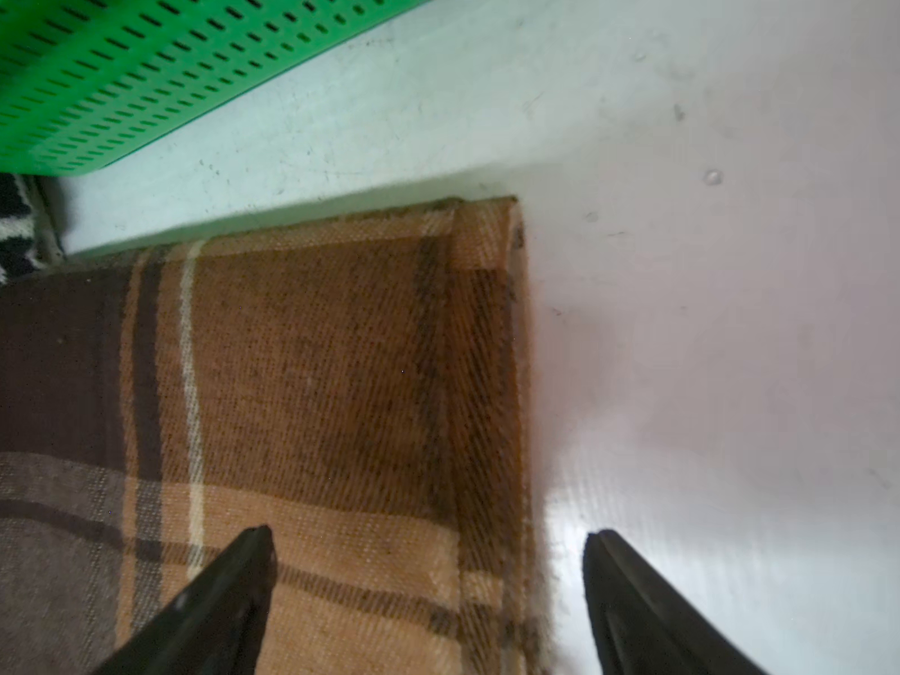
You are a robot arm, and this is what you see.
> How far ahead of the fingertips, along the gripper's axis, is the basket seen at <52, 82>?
Still 3.3 in.
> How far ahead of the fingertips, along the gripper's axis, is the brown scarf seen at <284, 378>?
Still 2.1 in.
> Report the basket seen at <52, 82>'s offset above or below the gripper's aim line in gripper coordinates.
The gripper should go 4.0 in up.
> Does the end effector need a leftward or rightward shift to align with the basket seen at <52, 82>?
Left, no doubt.
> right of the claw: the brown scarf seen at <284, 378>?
no
